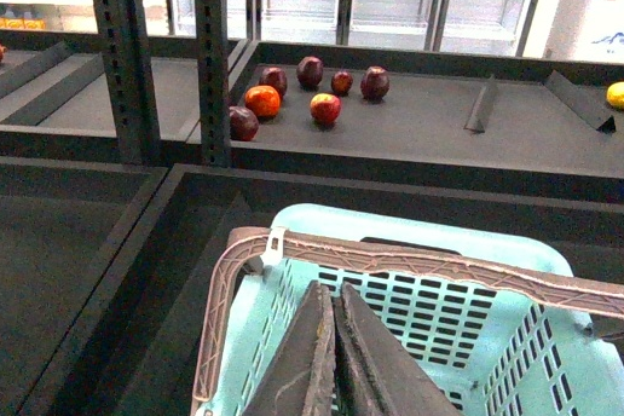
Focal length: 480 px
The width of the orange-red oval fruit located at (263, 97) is 9 centimetres.
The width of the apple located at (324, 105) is 7 centimetres.
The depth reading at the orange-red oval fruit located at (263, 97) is 117 centimetres.
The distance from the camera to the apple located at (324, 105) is 116 centimetres.
